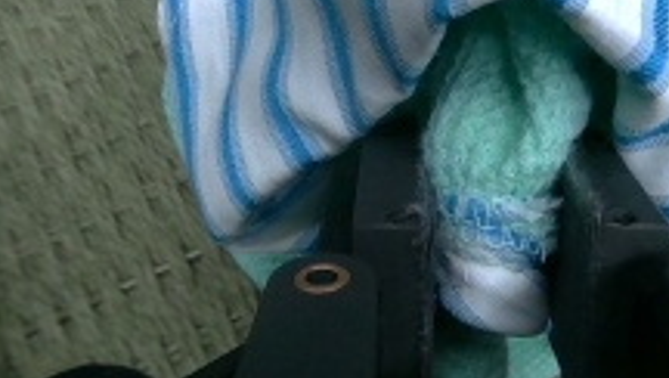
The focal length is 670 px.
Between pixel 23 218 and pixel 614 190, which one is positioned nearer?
pixel 614 190

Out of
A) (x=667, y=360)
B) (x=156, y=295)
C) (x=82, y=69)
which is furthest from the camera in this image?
(x=82, y=69)

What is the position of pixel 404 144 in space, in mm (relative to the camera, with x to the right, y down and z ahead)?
(10, -6, 92)

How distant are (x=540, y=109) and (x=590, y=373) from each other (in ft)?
0.11

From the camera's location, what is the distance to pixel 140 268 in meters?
0.22

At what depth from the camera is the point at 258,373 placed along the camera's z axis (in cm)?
6.0

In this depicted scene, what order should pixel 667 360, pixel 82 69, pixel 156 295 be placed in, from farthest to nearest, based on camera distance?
1. pixel 82 69
2. pixel 156 295
3. pixel 667 360

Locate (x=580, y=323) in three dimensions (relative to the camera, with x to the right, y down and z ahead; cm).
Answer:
(3.0, 1.6, 7.9)

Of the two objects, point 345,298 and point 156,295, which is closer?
point 345,298

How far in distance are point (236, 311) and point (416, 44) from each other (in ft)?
0.51

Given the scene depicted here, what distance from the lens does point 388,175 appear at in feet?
0.28

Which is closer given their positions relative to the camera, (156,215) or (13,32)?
(156,215)

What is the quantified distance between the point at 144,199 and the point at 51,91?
0.172 ft

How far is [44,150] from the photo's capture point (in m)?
0.24

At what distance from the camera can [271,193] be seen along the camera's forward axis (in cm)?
10.0

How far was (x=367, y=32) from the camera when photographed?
8.4cm

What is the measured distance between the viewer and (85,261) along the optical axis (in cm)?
22.7

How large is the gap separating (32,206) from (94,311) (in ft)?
0.14

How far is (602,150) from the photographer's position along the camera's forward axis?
0.09 metres

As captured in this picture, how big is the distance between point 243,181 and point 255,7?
0.03m

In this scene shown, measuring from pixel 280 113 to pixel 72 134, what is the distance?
0.537 feet

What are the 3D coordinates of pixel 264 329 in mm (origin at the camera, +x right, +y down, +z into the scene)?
(-6, 13, 66)

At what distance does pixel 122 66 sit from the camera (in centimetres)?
24.2
